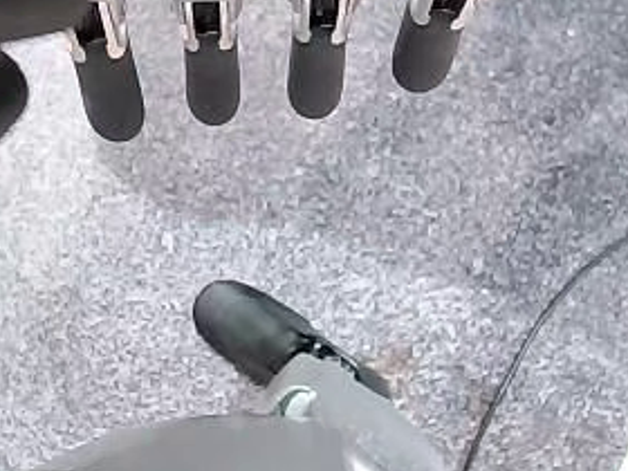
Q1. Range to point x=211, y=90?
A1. Approximately 7.1 in.

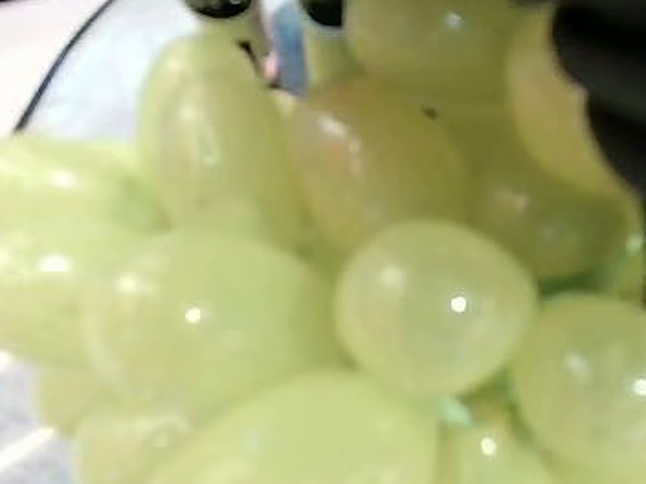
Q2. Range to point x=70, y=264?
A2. Approximately 3.9 in.

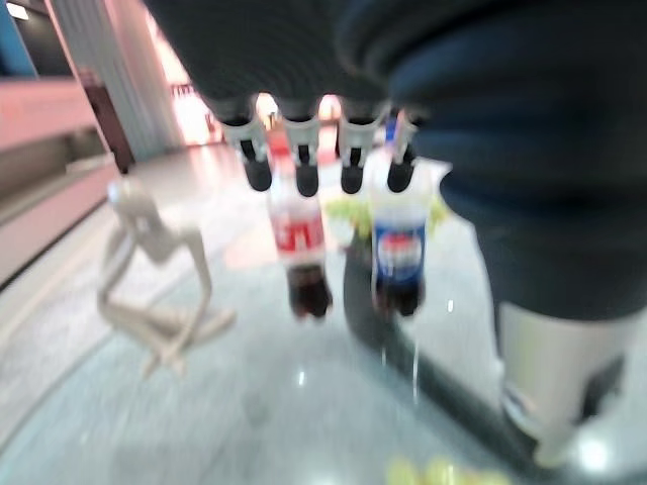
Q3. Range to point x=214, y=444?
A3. Approximately 11.2 in.

